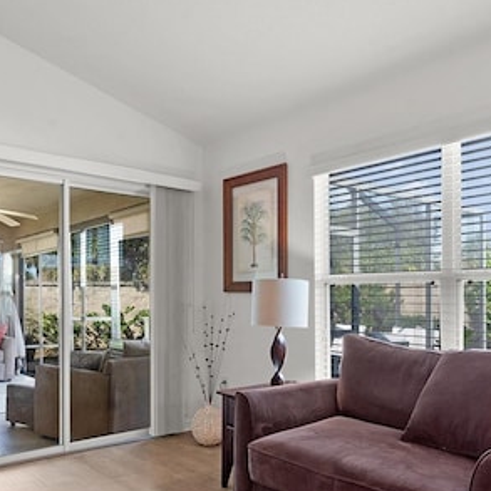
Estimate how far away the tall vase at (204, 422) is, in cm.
400.0
